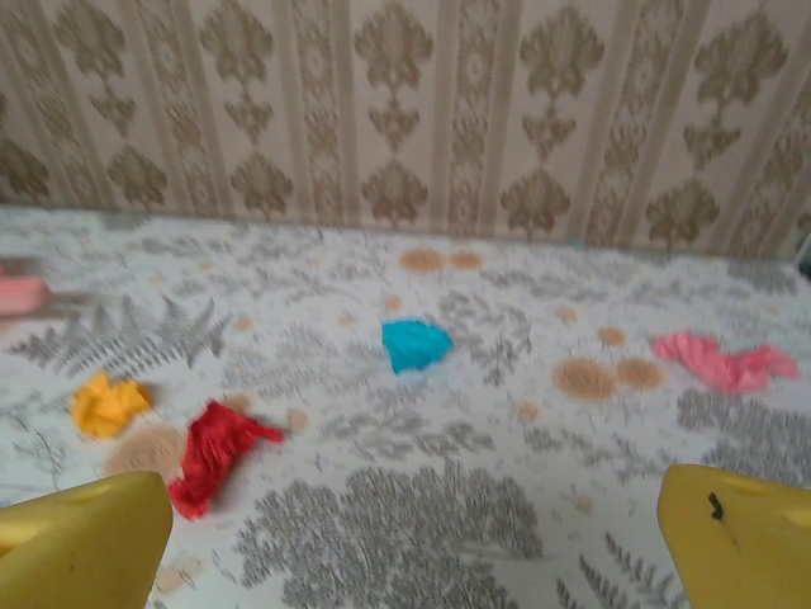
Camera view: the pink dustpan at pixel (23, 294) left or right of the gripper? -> left
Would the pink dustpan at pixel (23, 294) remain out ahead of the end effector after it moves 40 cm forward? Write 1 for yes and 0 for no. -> 0
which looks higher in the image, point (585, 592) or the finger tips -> the finger tips
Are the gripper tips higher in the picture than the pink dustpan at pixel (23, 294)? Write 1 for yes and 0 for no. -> 0
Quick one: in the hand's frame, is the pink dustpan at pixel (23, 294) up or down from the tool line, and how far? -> down 6.5 cm
